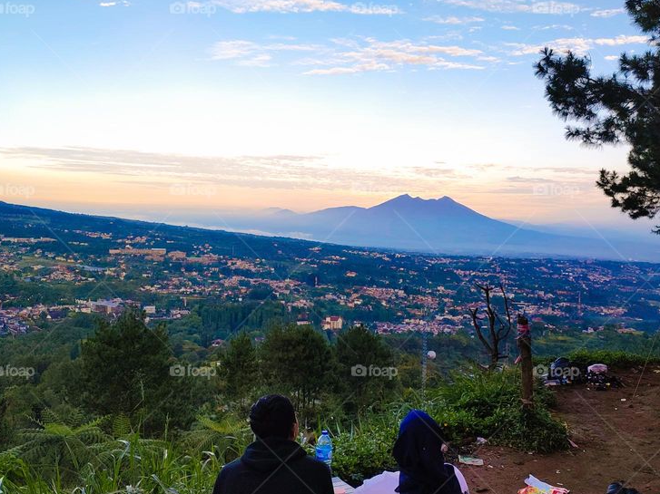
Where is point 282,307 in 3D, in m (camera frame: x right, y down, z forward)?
(-1.92, 2.51, 21.53)

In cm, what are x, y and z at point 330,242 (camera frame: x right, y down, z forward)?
(10, -32, 3651)

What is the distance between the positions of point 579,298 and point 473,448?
12.7m

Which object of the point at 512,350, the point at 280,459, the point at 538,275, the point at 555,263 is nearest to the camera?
the point at 280,459

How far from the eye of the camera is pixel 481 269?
57.7ft

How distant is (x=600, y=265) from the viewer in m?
25.1

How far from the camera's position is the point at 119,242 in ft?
90.3

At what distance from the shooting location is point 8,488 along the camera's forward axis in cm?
379

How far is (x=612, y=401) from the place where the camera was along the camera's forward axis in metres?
7.36

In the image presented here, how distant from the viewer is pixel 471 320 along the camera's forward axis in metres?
8.54

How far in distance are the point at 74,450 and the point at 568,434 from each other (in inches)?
217

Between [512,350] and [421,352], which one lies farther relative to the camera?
[421,352]

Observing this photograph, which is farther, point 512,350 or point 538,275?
point 538,275

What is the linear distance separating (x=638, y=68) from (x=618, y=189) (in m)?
2.23

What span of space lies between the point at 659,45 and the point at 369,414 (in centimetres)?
931

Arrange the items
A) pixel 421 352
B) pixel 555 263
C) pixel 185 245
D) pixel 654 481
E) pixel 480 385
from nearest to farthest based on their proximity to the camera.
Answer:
pixel 654 481 → pixel 480 385 → pixel 421 352 → pixel 555 263 → pixel 185 245

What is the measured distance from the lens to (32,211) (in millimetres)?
31782

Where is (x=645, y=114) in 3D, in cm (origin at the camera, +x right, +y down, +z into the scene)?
(606, -254, 962)

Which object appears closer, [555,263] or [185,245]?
[555,263]

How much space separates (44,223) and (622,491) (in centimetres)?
3131

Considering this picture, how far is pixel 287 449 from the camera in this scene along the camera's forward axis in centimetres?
255

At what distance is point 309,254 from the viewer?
27.4 meters

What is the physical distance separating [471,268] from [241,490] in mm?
17684
